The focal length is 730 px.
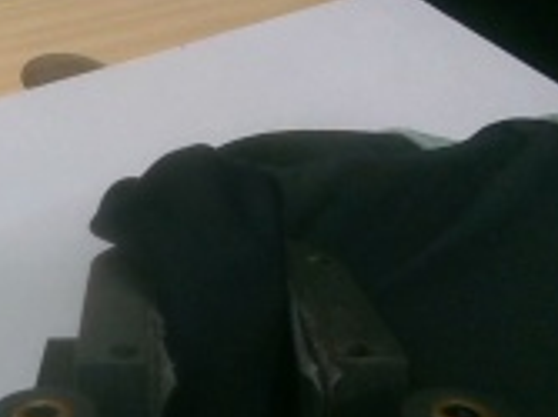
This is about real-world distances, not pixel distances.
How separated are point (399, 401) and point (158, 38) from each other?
33.9 centimetres

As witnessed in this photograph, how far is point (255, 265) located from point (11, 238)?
0.489 feet

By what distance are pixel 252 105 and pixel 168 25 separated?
103 millimetres

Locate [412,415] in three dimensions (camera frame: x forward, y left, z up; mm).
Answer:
(73, -13, -20)

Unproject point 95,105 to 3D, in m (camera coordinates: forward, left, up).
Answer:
(0.293, 0.076, 0.043)

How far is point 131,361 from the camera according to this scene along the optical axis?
7.7 centimetres

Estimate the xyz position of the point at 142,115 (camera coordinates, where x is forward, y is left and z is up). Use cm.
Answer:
(29.9, 5.7, 3.9)

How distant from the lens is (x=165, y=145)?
11.40 inches

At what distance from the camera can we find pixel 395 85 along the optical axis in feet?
1.293

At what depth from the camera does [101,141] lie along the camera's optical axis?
278 mm

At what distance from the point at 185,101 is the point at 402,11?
0.202m

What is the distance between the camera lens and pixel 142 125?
294 mm

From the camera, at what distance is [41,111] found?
0.914 ft

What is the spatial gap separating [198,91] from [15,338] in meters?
0.161

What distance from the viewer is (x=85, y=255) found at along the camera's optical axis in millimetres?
232

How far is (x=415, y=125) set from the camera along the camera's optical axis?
370 mm

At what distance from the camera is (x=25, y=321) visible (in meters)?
0.204
